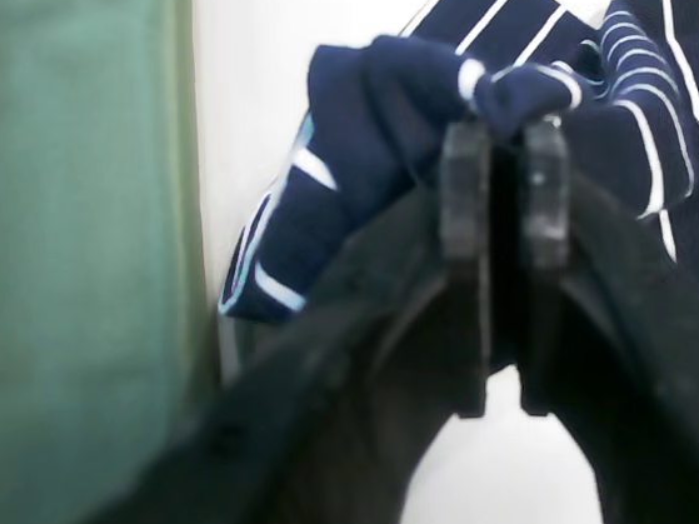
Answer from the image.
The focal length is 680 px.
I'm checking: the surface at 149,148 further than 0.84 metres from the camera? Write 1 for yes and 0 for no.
0
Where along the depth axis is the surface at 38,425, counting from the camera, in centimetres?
32.5 centimetres
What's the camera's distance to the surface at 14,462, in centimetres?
32.5 centimetres
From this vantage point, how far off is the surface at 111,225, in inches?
13.2 inches
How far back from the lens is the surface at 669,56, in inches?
11.6 inches
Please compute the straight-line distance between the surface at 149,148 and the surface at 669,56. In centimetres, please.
24.7 centimetres
